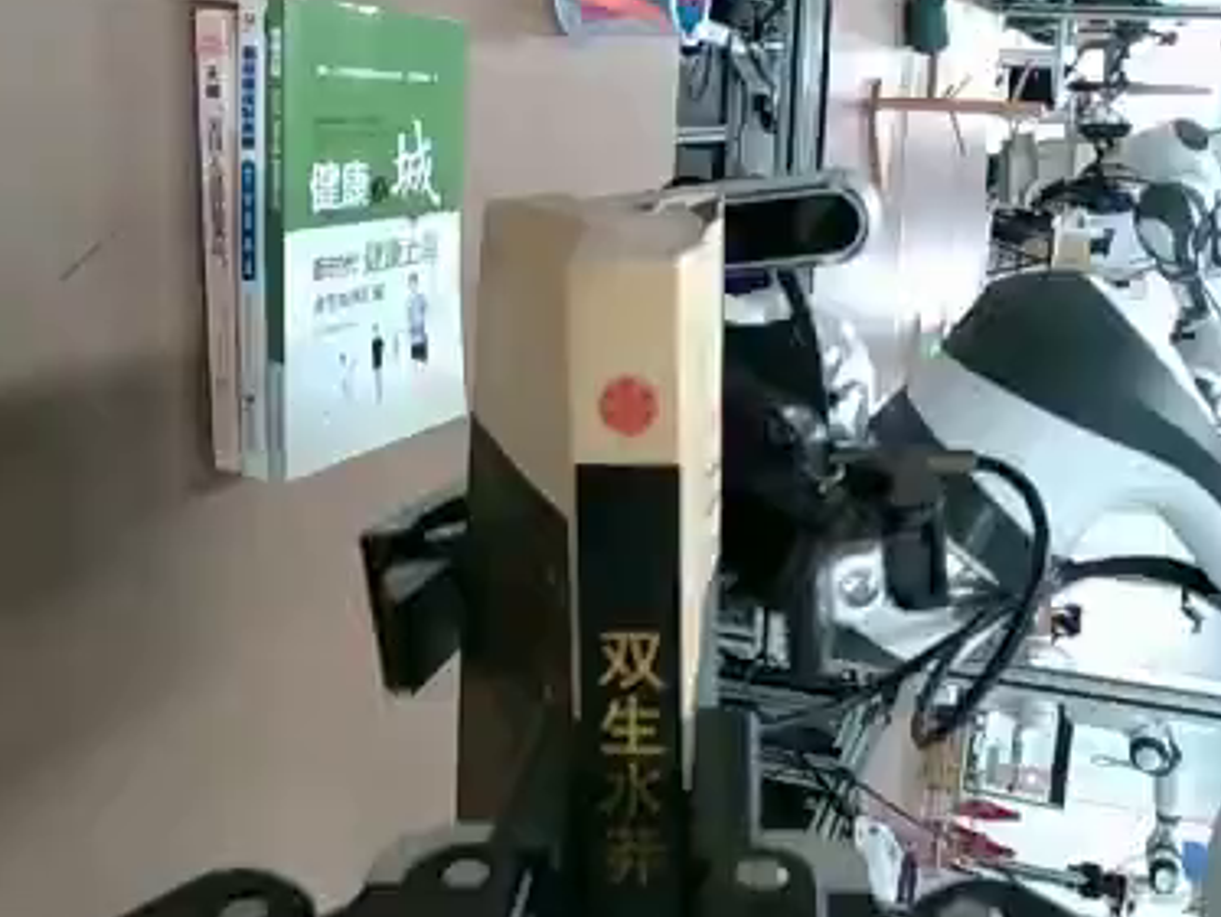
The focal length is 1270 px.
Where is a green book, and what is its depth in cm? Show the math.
Position in the image: (367, 83)
Edge pixels: (365, 4), (365, 451)
Size in the image = 451 - 4 = 447 px
Real size ≈ 23.7 cm
Depth = focal length · real size / size in the image = 1270 · 23.7 / 447 = 67.3 cm
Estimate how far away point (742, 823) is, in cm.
12.2
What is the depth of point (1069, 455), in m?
0.49
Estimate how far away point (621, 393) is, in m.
0.12
